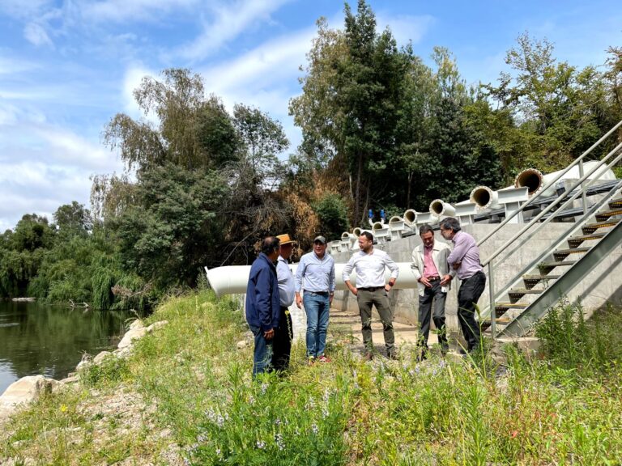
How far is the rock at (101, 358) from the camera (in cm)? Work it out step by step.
Edges: (93, 363), (109, 351)
True size ≈ 38.4 cm
Size in pixels = √((109 - 93)² + (363 - 351)²) = 20 px
Focal length ≈ 480 px
Depth = focal length × true size / size in pixels = 480 × 38.4 / 20 = 921.6 cm
